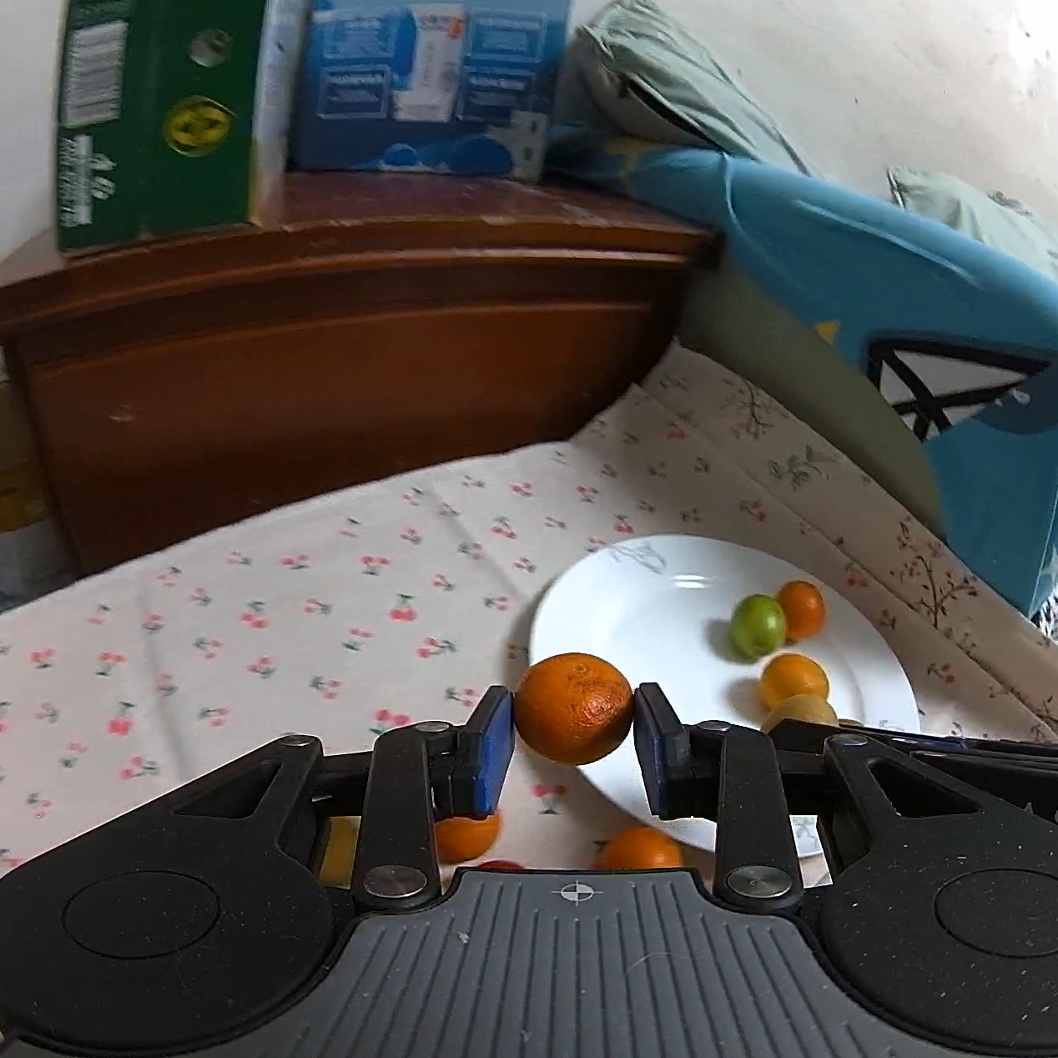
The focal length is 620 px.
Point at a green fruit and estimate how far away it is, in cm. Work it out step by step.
Location: (760, 619)
Edges: (758, 594), (758, 657)
Size in the image = 657 - 594 = 63 px
True size ≈ 3.3 cm
Depth = focal length × true size / size in the image = 620 × 3.3 / 63 = 32.5 cm
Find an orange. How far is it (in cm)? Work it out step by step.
Location: (570, 705)
Edges: (573, 652), (573, 764)
Size in the image = 764 - 652 = 112 px
True size ≈ 2.7 cm
Depth = focal length × true size / size in the image = 620 × 2.7 / 112 = 14.9 cm
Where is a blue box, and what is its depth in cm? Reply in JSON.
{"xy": [431, 73], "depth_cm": 42.2}
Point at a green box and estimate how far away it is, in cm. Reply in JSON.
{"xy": [176, 84], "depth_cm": 18.6}
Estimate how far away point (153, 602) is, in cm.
27.0
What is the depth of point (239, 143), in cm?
22.4
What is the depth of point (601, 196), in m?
0.45
